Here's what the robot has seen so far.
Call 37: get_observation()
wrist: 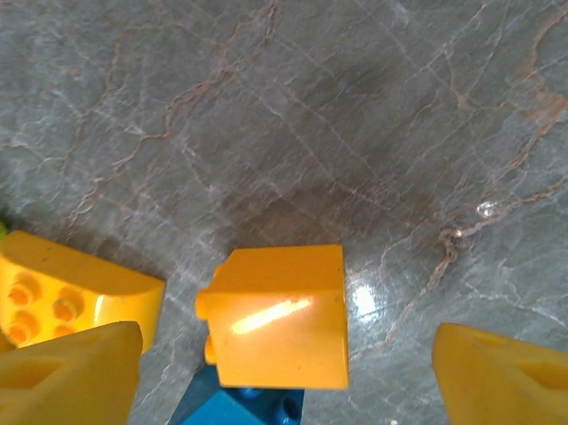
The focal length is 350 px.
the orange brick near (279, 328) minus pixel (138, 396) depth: -58 mm
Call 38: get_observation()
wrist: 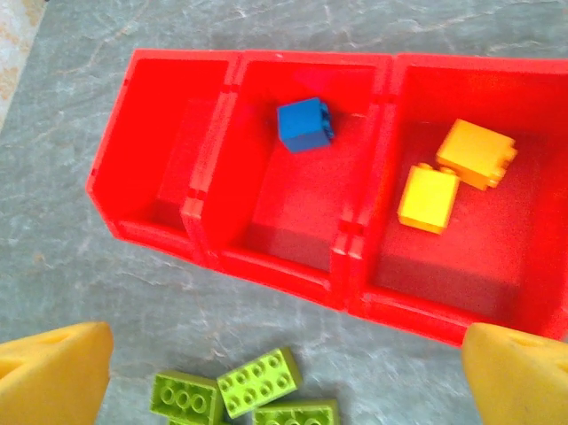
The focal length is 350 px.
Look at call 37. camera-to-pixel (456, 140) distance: 103 mm
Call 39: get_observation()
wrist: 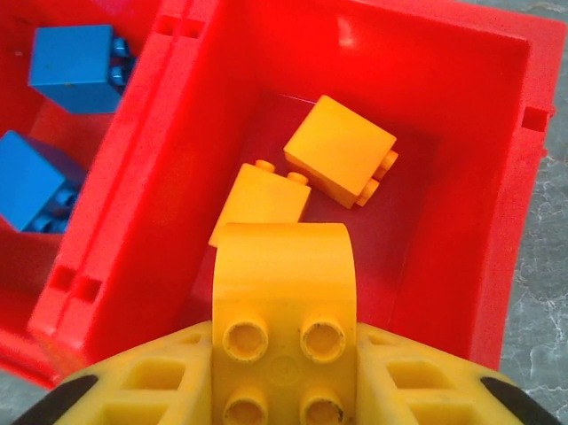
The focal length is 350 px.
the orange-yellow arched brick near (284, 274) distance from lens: 77 mm
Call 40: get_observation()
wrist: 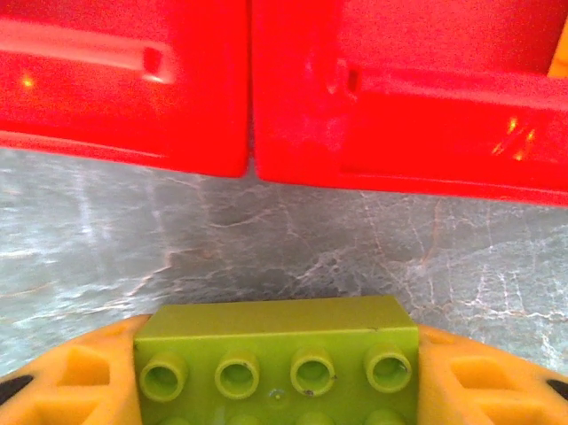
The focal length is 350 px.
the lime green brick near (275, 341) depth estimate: 76 mm
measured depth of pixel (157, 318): 87 mm
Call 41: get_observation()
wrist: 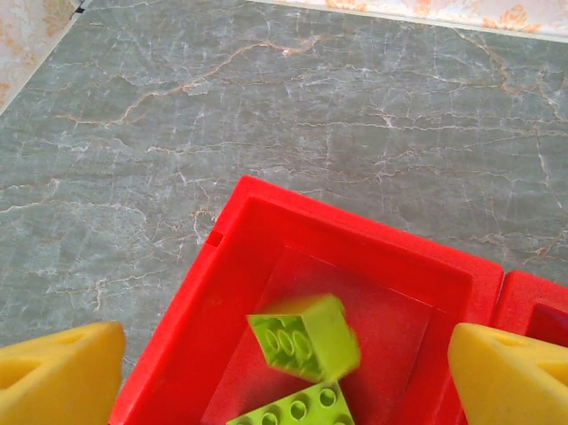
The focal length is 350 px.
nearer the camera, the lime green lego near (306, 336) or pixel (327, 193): The lime green lego near (306, 336)
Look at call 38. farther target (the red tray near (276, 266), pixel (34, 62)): Pixel (34, 62)
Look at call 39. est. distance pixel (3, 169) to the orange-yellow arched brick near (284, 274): 157 mm
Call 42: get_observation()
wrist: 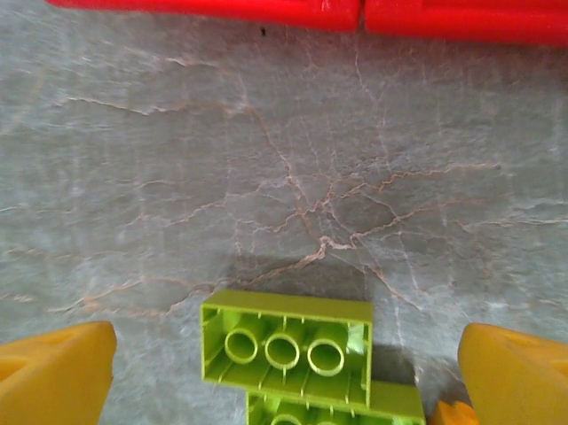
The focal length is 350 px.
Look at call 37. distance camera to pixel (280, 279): 99 mm
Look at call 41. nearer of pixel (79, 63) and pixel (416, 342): Pixel (416, 342)
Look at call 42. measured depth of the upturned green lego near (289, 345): 132 mm
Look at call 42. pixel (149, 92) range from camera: 154 mm
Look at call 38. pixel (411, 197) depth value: 249 mm
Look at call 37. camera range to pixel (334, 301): 90 mm
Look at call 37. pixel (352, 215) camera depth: 114 mm
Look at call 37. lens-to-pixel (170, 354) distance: 143 mm
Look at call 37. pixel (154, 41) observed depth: 108 mm
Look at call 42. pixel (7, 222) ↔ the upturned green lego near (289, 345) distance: 163 mm
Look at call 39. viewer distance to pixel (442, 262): 126 mm
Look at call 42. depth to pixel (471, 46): 121 mm
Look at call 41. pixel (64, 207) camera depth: 290 mm
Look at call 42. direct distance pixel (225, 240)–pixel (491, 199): 106 mm
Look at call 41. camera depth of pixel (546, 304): 122 mm
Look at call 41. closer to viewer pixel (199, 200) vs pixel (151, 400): Pixel (151, 400)
